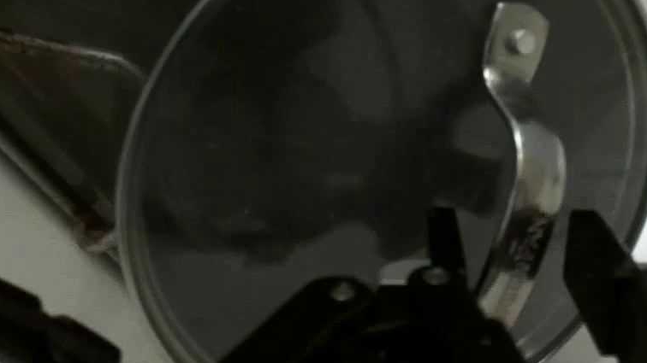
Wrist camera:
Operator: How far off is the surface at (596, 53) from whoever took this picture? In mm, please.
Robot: Around 184 millimeters.
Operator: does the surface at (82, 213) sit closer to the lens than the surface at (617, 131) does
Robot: No.
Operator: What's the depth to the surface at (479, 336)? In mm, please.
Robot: Around 97 millimeters.
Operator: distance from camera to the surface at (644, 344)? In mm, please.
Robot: Around 108 millimeters.
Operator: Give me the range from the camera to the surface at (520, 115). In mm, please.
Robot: Around 164 millimeters.
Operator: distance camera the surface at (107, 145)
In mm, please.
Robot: Around 274 millimeters.
